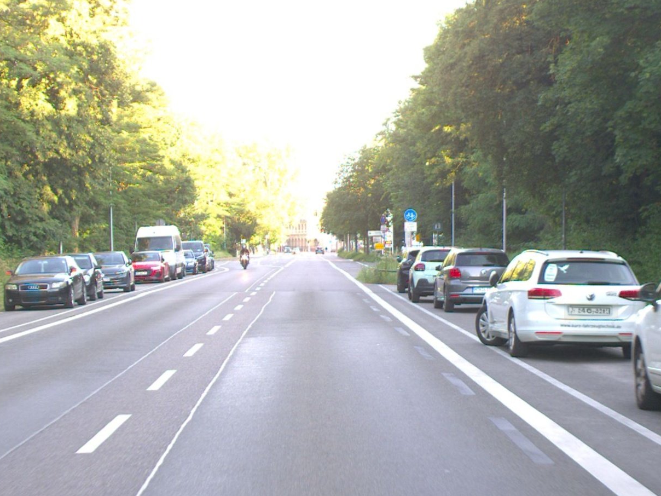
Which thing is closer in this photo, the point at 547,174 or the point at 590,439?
the point at 590,439

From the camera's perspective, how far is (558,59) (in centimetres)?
5490

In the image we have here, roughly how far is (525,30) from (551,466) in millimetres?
43642

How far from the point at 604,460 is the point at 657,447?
3.48ft

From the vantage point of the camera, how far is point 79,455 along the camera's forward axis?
1368cm

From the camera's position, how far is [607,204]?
64.5m

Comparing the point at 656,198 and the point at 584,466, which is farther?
the point at 656,198

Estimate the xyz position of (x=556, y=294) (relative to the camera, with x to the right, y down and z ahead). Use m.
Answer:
(2.99, 0.61, 24.79)

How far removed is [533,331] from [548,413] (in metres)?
7.75

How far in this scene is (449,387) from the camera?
19810 mm

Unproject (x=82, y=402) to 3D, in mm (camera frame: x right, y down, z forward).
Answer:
(-2450, 1517, 18530)

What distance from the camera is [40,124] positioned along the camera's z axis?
2825 inches

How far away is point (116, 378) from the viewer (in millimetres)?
21960

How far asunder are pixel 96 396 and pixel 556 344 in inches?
305

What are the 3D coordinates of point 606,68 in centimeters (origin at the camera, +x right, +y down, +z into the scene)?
(656, -425, 4465)

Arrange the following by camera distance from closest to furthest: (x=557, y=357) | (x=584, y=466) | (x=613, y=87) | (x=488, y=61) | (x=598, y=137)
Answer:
(x=584, y=466)
(x=557, y=357)
(x=613, y=87)
(x=598, y=137)
(x=488, y=61)

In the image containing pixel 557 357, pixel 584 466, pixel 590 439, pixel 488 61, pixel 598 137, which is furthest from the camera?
pixel 488 61

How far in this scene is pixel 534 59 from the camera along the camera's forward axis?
5517 centimetres

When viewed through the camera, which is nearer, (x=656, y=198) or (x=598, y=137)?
(x=598, y=137)

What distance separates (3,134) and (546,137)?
25.5 metres

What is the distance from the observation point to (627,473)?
1261 centimetres

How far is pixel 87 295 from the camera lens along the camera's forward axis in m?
49.2

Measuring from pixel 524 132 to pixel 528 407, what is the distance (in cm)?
3936
